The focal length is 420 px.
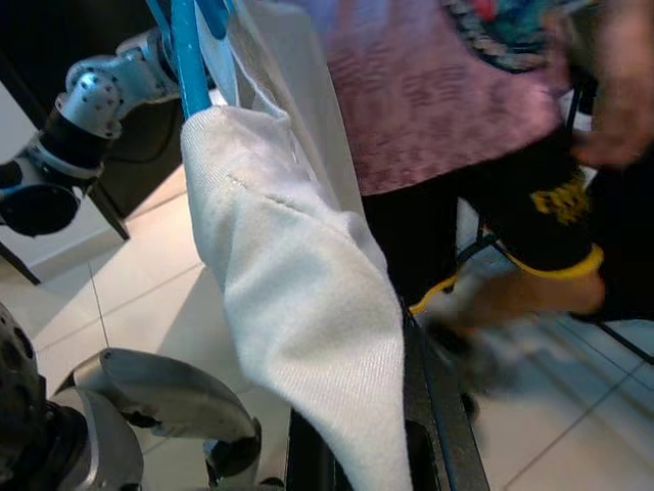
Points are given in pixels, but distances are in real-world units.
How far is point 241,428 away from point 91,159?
486mm

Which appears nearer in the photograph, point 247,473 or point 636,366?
point 247,473

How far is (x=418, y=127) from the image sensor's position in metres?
0.402

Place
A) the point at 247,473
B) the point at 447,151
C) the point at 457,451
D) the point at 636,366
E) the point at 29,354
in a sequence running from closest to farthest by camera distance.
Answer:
the point at 457,451
the point at 29,354
the point at 447,151
the point at 247,473
the point at 636,366

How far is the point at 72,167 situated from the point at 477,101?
15.07 inches

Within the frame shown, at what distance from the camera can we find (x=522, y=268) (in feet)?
1.892

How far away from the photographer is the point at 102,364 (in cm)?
49.8

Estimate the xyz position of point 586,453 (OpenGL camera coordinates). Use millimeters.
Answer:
(535, -436, -848)

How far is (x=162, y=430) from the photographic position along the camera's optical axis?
559 mm

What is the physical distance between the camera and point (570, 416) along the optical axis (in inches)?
35.03

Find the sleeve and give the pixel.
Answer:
(307, 307)

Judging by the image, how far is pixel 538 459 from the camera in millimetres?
854

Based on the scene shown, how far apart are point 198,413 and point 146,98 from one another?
0.428 meters

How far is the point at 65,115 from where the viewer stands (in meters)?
0.369

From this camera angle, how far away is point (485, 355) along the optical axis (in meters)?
1.009

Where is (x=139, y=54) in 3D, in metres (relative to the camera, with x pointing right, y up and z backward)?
(-0.163, 0.163, -0.364)

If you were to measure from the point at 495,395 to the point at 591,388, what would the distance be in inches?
8.09

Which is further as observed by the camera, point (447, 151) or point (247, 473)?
point (247, 473)
